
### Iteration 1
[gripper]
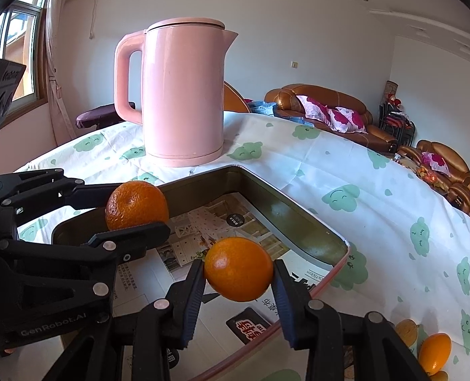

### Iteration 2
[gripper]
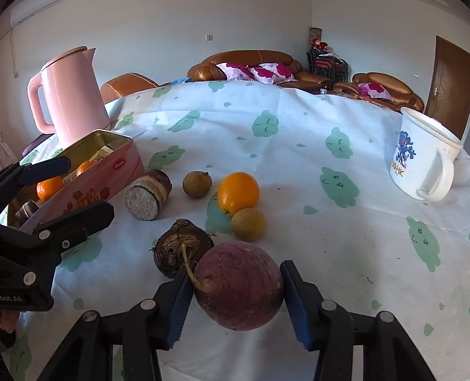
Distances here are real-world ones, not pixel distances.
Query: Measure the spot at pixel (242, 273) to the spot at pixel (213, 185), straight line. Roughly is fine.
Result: Approximately 13 cm.
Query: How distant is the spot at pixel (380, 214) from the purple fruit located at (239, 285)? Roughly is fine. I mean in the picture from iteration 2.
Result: Approximately 17 cm.
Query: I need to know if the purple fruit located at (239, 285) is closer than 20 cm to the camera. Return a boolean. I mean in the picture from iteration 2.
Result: True
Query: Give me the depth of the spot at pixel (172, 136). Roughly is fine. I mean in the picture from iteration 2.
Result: It's about 33 cm away.
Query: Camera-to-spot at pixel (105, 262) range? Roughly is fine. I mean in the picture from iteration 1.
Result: It's roughly 8 cm from the lens.
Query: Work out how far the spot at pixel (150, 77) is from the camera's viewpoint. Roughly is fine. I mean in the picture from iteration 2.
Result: 213 cm.
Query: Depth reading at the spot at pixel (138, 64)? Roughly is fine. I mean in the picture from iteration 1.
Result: That's 173 cm.
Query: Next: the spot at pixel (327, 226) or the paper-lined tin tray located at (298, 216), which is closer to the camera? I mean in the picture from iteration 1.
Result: The spot at pixel (327, 226) is closer to the camera.
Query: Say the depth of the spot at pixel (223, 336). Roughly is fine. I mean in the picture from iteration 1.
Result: Estimated at 11 cm.
